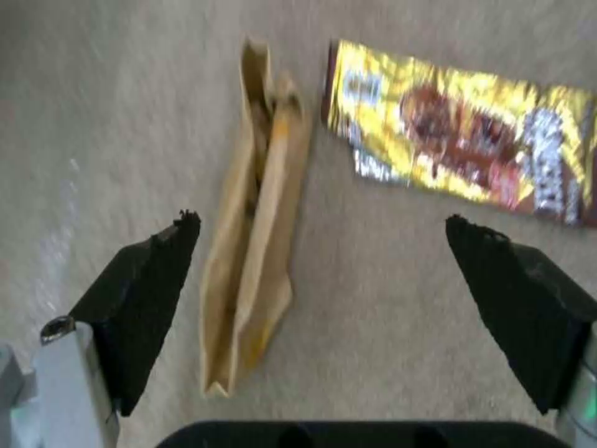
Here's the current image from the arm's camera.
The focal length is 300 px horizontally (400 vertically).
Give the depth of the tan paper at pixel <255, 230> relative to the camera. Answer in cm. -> about 21.8 cm
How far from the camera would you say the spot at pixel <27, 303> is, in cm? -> about 31.3 cm
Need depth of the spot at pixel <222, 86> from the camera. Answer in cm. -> about 30.2 cm
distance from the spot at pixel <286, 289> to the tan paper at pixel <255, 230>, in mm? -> about 57 mm
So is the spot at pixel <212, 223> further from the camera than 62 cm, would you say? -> no
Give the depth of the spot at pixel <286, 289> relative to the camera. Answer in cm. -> about 25.5 cm
